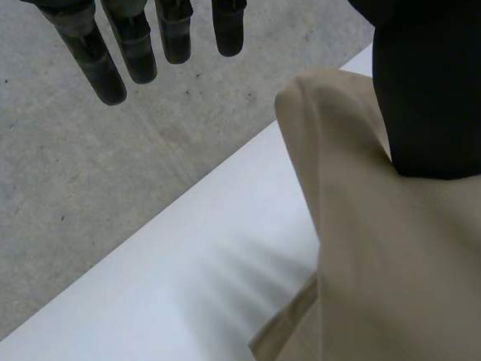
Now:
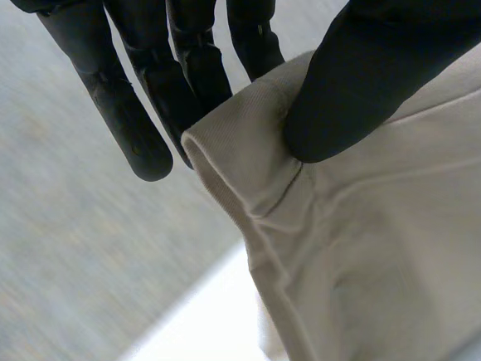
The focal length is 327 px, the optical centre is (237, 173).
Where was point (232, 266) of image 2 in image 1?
[129, 249]
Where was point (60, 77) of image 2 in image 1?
out of view
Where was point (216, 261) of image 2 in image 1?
[112, 243]
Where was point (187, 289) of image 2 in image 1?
[76, 271]
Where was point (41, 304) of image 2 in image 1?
out of view
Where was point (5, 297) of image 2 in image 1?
out of view
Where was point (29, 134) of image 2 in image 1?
out of view
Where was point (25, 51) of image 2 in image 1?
out of view
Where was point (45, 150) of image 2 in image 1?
out of view
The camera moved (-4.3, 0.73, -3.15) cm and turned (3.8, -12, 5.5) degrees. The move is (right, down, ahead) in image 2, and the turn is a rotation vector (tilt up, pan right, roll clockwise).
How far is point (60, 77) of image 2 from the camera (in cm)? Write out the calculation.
Match in image 1: out of view, so can't triangulate
Depth ~ 56.2 cm
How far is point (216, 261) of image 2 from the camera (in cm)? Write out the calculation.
Match in image 1: (112, 243)
Lens distortion: small
Without the rotation = (112, 243) rotated by (-3.8, 12, -5.5) degrees = (192, 270)
Disparity in x = 192 - 216 = -24 px
Pixels from centre = 192 - 237 = -45 px
Depth = (focal length * move right - pixels from centre * move ahead) / disparity = (327 * (-4.3) - (-45) * (-3.15)) / (-24) = (-1406.1 - 141.75) / (-24) = -1547.85 / (-24) = 64.5 cm
